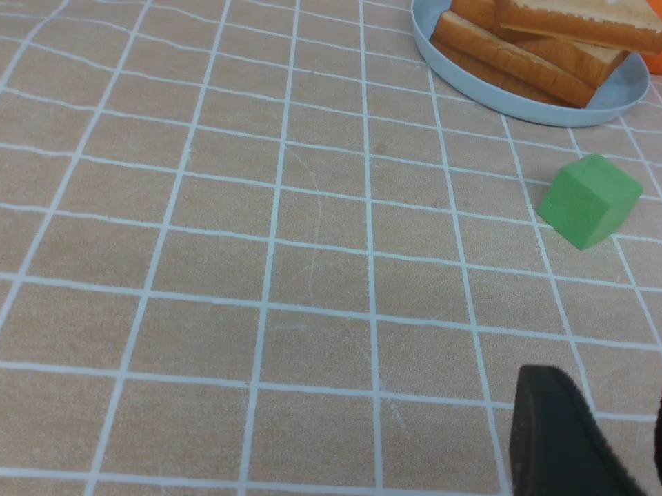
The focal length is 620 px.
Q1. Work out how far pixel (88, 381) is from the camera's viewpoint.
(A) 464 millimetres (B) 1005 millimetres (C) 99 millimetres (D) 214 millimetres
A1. D

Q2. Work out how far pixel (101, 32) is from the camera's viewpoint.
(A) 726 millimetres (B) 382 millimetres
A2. B

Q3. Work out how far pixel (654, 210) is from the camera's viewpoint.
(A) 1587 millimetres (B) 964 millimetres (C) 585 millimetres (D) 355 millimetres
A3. D

